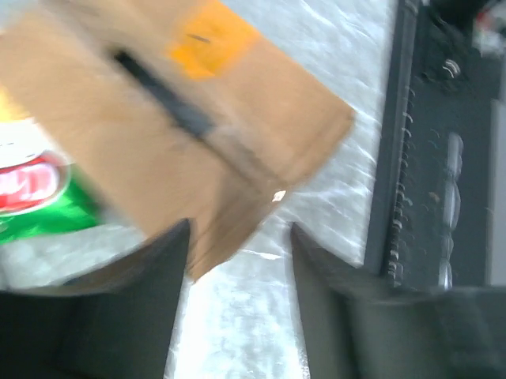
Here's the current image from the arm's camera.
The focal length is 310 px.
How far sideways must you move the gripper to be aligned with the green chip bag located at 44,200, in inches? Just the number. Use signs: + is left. 8.5
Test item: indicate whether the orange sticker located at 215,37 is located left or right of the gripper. left
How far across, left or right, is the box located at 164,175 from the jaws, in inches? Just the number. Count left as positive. 2.2
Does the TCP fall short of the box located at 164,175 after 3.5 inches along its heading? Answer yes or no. No
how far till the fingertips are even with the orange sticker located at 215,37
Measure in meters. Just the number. 0.152
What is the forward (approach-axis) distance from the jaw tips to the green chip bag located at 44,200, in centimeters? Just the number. 11.6
